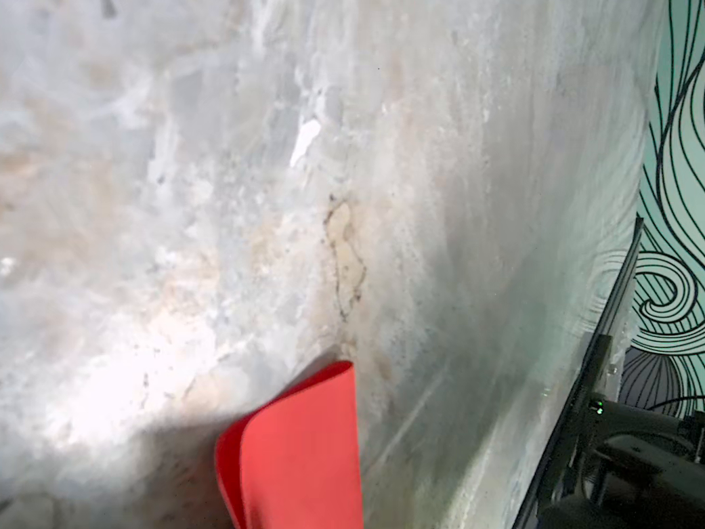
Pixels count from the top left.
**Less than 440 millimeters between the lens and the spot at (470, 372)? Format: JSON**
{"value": true}

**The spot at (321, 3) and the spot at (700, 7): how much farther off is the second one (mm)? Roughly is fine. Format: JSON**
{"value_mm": 456}

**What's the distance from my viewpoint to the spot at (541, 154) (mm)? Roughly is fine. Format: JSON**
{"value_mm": 245}

